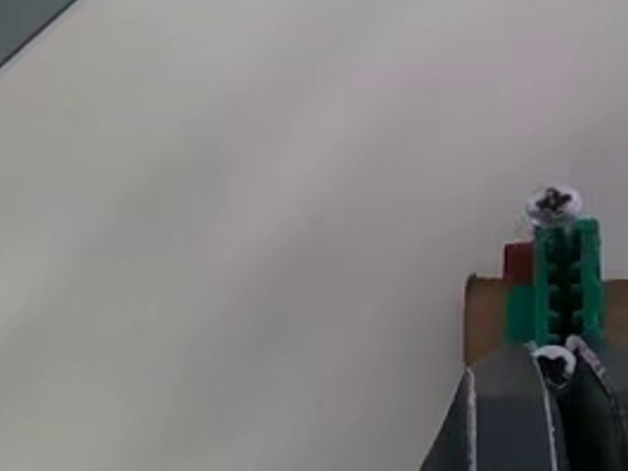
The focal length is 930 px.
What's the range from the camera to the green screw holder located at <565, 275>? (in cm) 11.1
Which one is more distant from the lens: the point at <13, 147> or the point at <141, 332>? point at <13, 147>
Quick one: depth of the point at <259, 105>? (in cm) 14.7
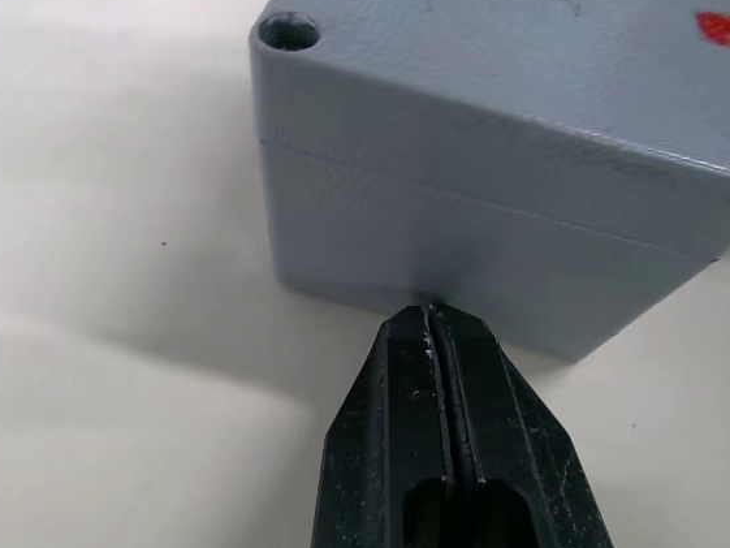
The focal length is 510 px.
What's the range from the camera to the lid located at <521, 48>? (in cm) 6.8
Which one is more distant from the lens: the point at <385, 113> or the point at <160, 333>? point at <160, 333>
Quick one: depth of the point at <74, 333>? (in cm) 9.7
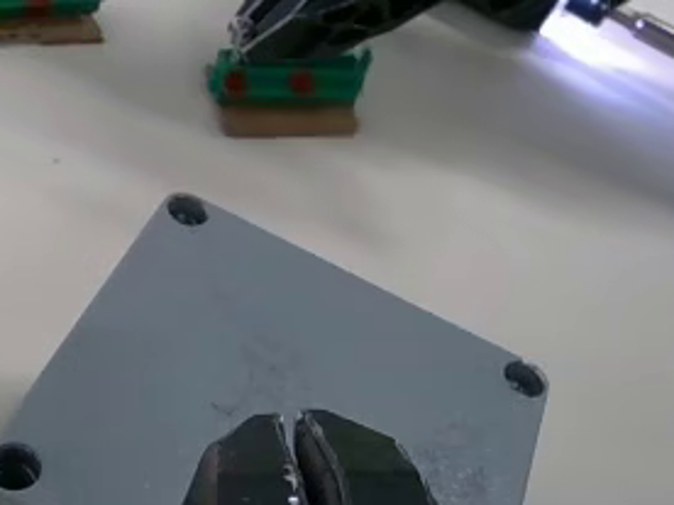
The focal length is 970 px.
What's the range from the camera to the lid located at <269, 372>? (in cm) 15.2
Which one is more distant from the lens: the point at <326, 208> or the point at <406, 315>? point at <326, 208>
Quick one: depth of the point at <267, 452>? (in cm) 7.8
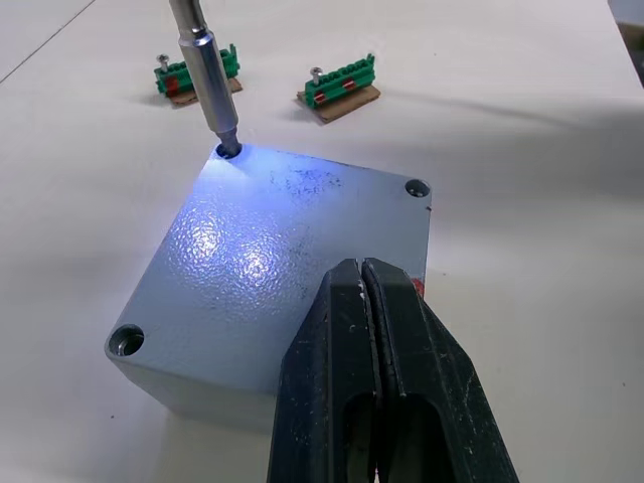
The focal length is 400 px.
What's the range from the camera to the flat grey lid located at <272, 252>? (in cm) 10.6
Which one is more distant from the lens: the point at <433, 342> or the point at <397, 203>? point at <397, 203>
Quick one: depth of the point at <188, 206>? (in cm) 11.4
